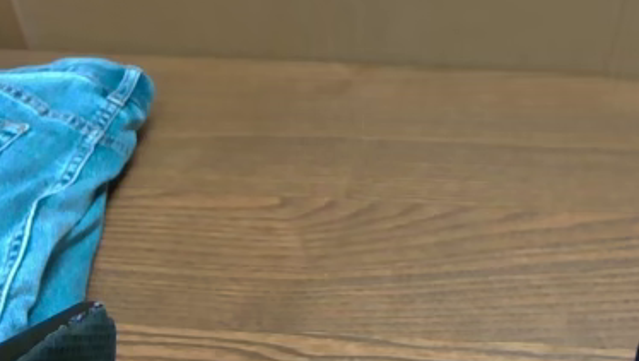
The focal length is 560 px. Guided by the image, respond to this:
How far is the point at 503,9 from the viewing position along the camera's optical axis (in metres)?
0.553

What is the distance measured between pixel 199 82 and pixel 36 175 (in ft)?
0.789

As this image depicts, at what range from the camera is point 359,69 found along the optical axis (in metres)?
0.598

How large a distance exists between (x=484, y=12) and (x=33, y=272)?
0.465 m

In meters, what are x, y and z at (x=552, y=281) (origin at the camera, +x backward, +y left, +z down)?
(-0.330, -0.142, 0.062)

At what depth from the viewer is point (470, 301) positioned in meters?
0.321

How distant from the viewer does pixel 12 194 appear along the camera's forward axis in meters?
0.350

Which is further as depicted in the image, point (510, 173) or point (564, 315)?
point (510, 173)

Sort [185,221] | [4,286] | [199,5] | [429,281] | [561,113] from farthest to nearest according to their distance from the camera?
[199,5], [561,113], [185,221], [429,281], [4,286]

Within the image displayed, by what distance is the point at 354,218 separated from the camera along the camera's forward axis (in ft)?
1.272

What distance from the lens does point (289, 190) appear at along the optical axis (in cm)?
41.8

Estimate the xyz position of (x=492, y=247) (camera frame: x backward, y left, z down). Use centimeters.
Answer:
(-35.8, -11.4, 4.4)

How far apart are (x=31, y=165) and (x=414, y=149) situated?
27.6 centimetres

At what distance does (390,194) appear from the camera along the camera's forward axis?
0.411 meters

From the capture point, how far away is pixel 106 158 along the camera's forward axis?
1.347ft

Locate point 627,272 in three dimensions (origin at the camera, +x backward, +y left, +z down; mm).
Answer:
(-331, -193, 58)

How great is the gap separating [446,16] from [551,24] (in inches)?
4.37

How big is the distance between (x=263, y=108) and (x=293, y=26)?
12.6 centimetres

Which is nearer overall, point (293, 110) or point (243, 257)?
point (243, 257)

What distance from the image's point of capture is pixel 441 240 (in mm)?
365

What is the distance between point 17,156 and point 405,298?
25.6cm

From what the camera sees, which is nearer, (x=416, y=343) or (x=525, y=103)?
(x=416, y=343)

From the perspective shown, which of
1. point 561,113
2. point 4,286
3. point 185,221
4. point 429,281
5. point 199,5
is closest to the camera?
point 4,286
